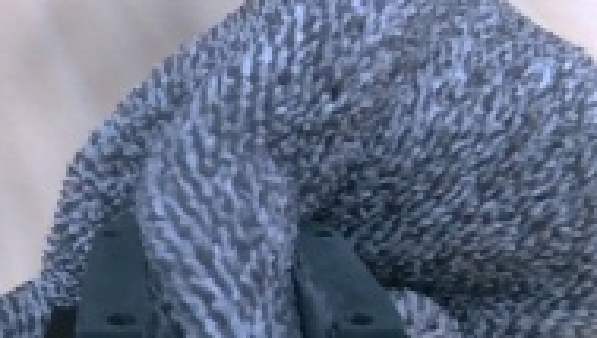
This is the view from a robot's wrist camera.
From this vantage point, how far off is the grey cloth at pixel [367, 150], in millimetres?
101 millimetres
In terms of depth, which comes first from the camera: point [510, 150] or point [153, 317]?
point [153, 317]
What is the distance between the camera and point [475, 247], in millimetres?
107 millimetres
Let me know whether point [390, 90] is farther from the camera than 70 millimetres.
yes
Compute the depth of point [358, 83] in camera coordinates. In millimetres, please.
99 millimetres
